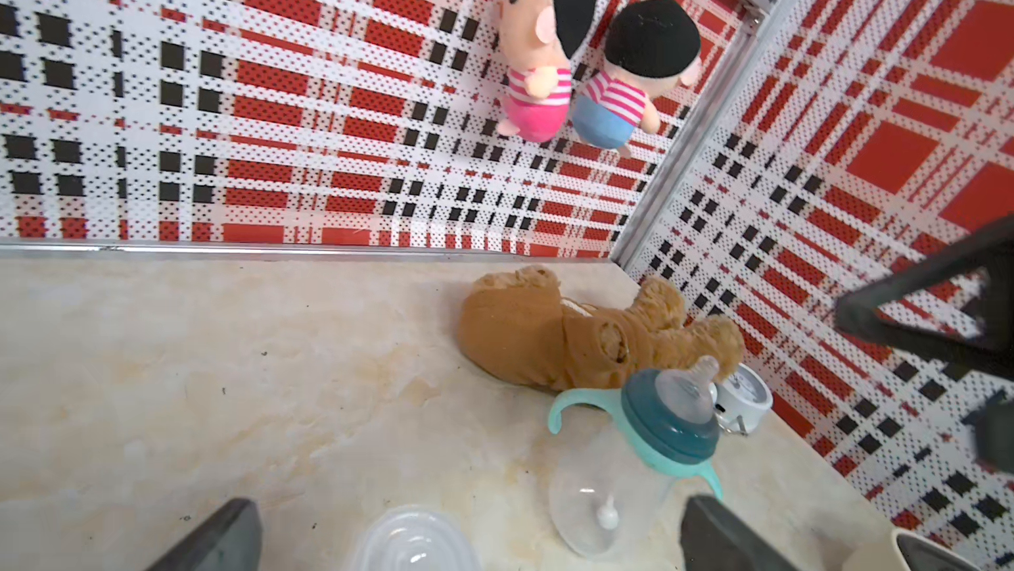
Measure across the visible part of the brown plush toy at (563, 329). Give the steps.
Physical size ~ 30.3 cm
Endpoints: (460, 319), (743, 347)
Size in the image = sqrt((743 - 460)**2 + (347 - 319)**2) = 284 px
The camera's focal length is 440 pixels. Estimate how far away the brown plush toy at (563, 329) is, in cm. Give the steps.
Depth = focal length * physical size / size in the image = 440 * 30.3 / 284 = 46.9 cm
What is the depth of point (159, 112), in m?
0.428
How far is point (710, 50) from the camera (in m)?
0.718
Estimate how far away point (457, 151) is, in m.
0.624
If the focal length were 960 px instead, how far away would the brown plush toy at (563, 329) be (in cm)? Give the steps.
Depth = focal length * physical size / size in the image = 960 * 30.3 / 284 = 102.4 cm
